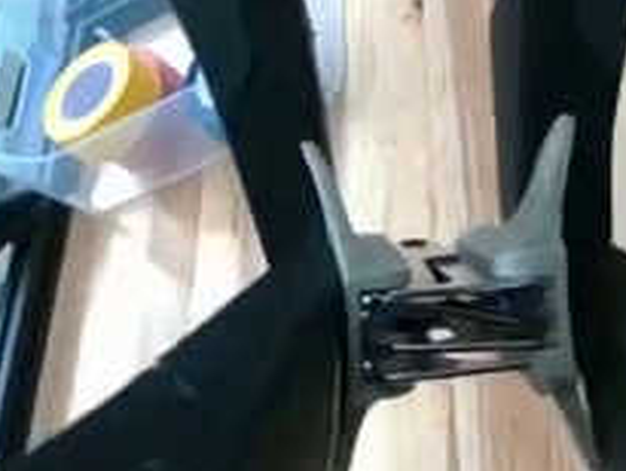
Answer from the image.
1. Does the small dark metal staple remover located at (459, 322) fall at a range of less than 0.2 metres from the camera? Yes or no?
yes
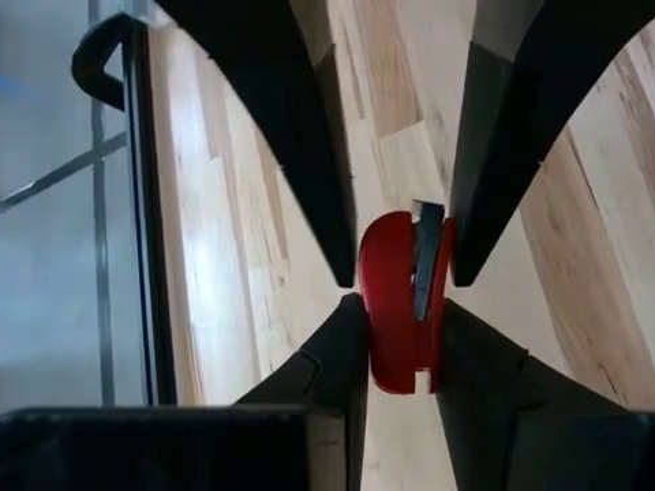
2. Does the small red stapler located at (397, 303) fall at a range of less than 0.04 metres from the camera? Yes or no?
no
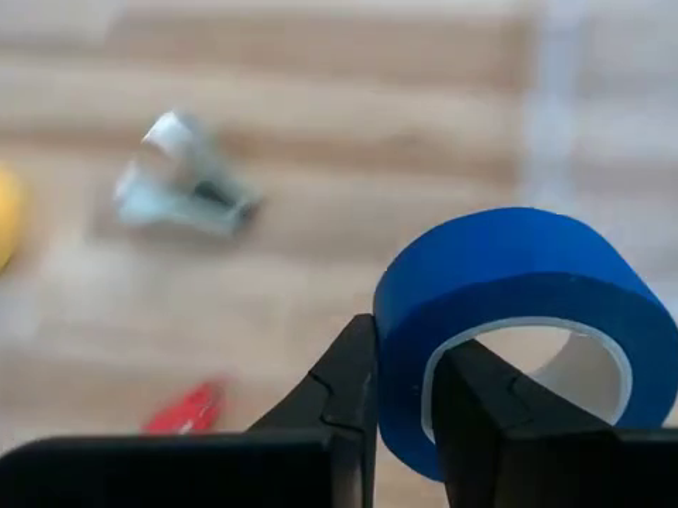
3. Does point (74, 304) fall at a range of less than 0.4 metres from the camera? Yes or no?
yes
